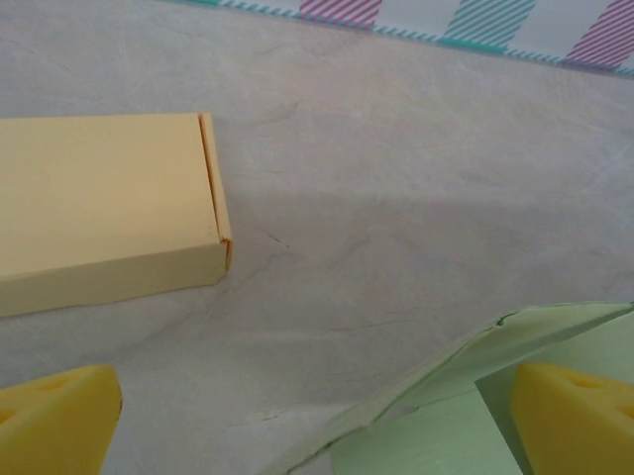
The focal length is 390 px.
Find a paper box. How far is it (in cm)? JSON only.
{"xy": [457, 429], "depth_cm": 23.0}
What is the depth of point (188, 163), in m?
0.24
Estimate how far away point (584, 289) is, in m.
0.31
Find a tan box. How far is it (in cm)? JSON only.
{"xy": [113, 207], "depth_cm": 21.3}
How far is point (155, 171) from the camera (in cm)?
22.9
